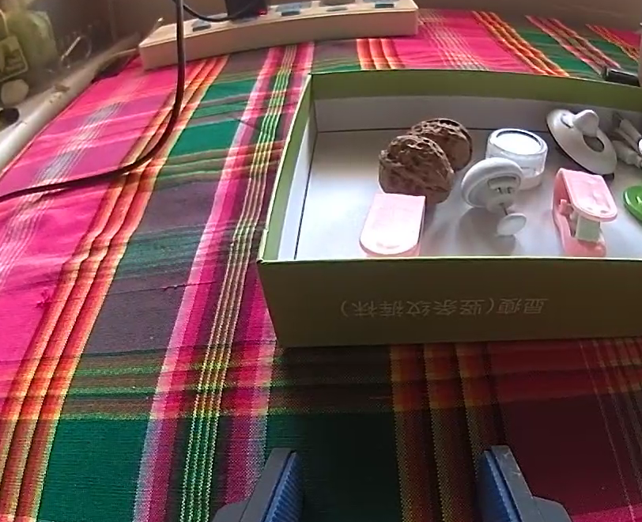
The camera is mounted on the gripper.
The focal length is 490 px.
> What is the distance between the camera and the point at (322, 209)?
Somewhere near 7.9 inches.
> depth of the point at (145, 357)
About 6.2 inches from the camera.
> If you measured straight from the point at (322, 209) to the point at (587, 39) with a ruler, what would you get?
They're about 15.6 inches apart.
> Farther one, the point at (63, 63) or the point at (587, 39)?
I'd go with the point at (63, 63).
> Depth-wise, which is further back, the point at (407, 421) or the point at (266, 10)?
My answer is the point at (266, 10).
